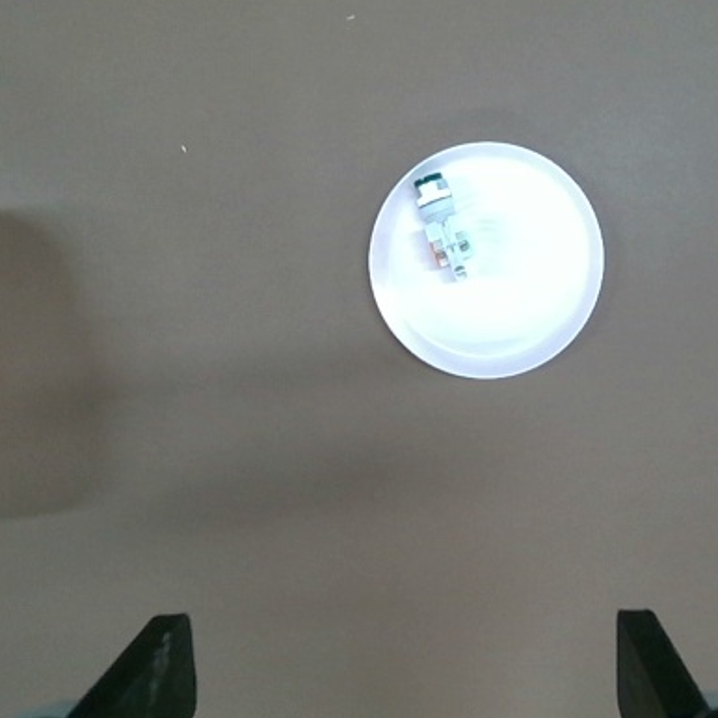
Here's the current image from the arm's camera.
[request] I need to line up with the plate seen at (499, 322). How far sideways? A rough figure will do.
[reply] Right by 5 cm.
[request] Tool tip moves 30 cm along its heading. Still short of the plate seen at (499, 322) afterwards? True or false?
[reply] True.
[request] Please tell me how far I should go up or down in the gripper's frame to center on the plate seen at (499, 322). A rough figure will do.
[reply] Up by 4 cm.
